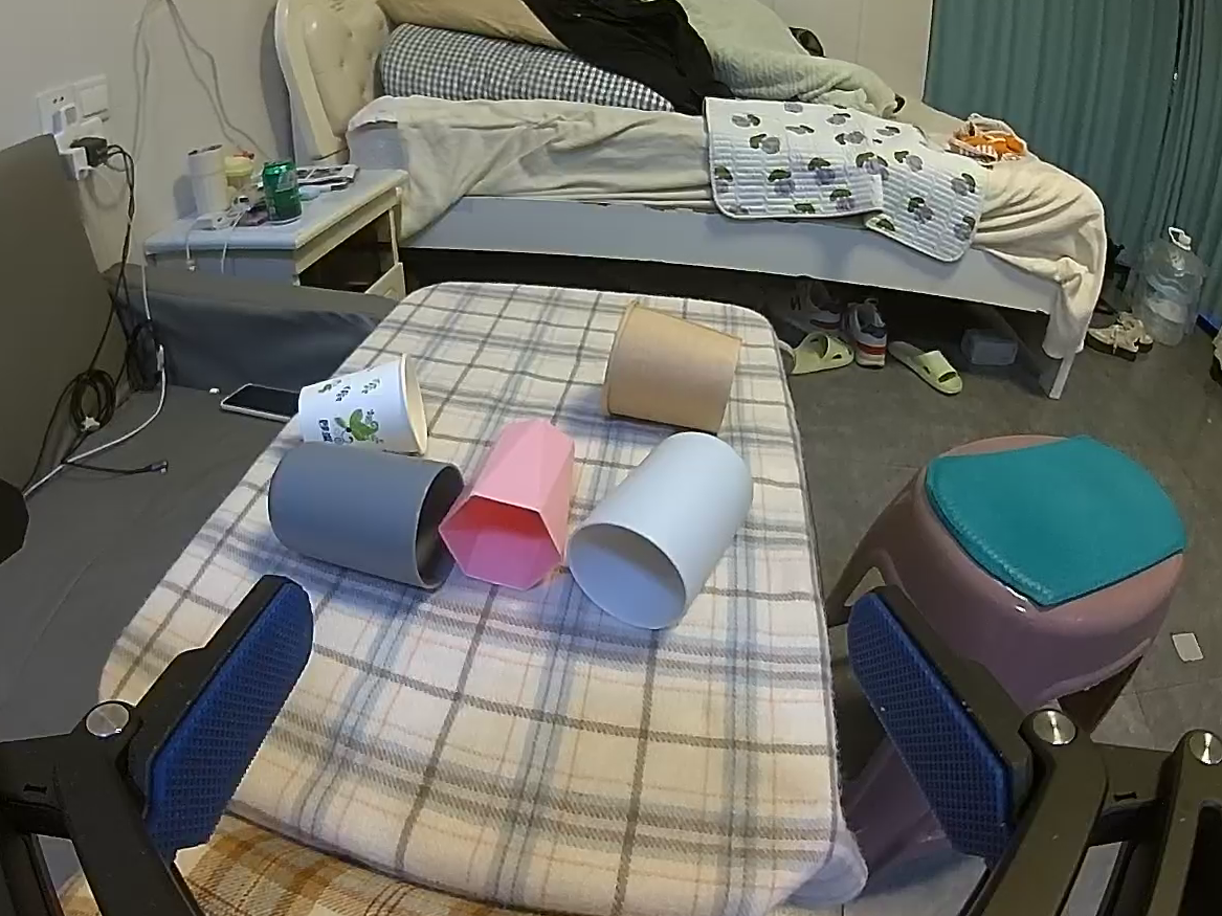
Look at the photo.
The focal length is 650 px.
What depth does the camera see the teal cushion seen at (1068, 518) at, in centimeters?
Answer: 45.2 cm
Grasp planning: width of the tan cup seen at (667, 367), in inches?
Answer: 3.5 in
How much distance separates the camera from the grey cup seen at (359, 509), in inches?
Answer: 12.8 in
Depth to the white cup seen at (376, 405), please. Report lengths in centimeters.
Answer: 41.8 cm
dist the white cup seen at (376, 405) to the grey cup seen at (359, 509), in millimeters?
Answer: 110 mm
